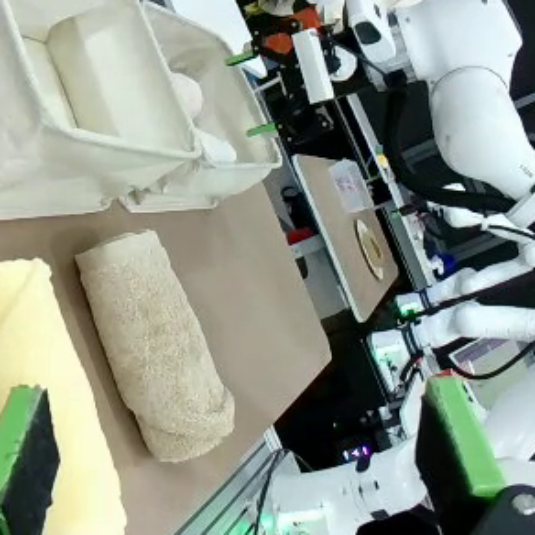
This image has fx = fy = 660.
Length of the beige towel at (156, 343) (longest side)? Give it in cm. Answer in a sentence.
Physically, the beige towel at (156, 343) is about 20.7cm in length.

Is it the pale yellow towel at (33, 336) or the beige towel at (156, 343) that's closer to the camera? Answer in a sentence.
Weighing the pale yellow towel at (33, 336) against the beige towel at (156, 343) for camera distance, the nearer is the pale yellow towel.

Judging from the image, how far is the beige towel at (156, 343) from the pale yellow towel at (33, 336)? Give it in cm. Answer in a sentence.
In the real scene, the beige towel at (156, 343) and the pale yellow towel at (33, 336) are separated by 16.2cm, point to point.

